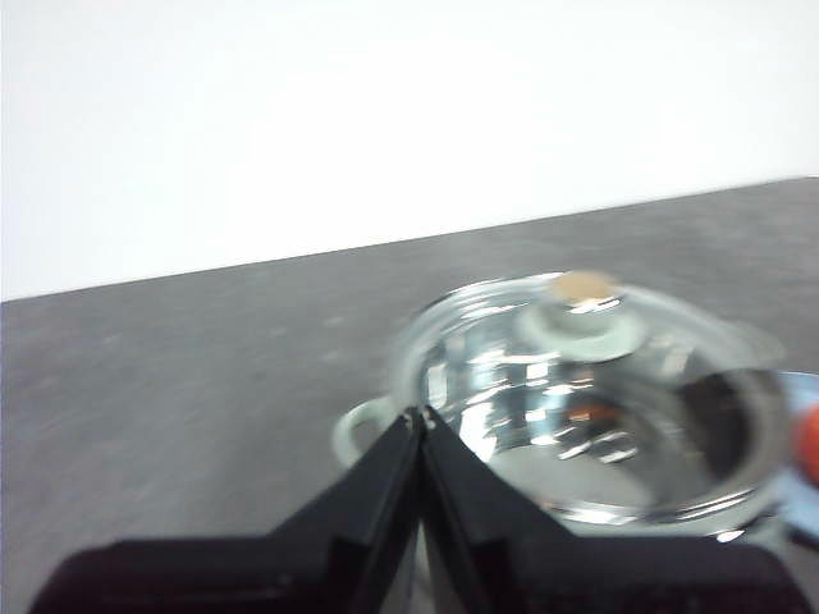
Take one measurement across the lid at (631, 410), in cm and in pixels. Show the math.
Actual size ≈ 23.1 cm
Endpoints: (405, 332), (777, 461)
Size in pixels = sqrt((777 - 405)^2 + (461 - 332)^2) = 394 px
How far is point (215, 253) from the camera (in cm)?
79.3
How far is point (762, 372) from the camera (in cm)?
35.7
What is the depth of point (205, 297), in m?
0.731
